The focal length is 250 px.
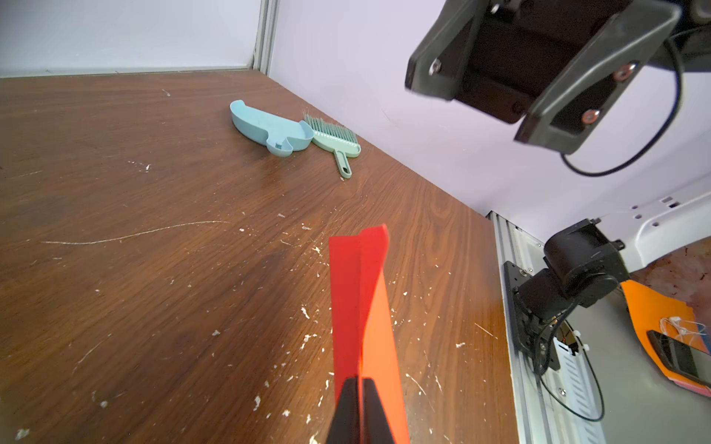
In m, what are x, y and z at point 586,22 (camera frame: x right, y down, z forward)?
(0.122, -0.109, 0.133)

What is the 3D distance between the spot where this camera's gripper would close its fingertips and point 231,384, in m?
0.147

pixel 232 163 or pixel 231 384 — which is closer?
pixel 231 384

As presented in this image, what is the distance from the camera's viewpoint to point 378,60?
57.8 cm

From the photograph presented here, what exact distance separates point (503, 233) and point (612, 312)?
27.1cm

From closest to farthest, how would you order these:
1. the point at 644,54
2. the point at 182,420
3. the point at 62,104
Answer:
the point at 644,54 → the point at 182,420 → the point at 62,104

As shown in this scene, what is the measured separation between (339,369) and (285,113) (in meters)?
0.545

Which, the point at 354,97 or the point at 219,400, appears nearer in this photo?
the point at 219,400

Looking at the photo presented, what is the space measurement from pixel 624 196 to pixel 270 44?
2.911 feet

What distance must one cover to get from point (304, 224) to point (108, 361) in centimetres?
21.7

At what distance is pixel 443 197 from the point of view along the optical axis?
58.3cm

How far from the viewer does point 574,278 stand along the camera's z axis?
1.094 feet

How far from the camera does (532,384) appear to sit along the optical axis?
323mm

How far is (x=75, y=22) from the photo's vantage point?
342mm

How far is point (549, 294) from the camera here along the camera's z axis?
373mm

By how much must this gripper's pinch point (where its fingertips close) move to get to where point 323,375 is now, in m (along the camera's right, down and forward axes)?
(-0.029, 0.061, 0.128)

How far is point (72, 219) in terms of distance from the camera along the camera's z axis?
0.729 feet

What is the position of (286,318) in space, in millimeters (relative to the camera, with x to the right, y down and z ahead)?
(-68, 70, 243)

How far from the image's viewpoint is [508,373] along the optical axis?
1.036 ft

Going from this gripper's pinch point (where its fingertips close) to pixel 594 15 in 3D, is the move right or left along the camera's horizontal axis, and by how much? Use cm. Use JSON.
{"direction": "right", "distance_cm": 12.3}

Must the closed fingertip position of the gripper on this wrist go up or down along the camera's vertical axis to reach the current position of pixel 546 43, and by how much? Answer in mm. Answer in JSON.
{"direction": "up", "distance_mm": 162}

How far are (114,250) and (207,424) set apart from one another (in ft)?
0.538

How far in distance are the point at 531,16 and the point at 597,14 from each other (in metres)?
0.030

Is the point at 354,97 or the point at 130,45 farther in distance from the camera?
the point at 354,97

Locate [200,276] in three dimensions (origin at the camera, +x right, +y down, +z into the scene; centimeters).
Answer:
(-14.7, 3.1, 23.6)

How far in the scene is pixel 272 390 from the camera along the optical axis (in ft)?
0.657

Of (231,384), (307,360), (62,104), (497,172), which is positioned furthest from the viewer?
(497,172)
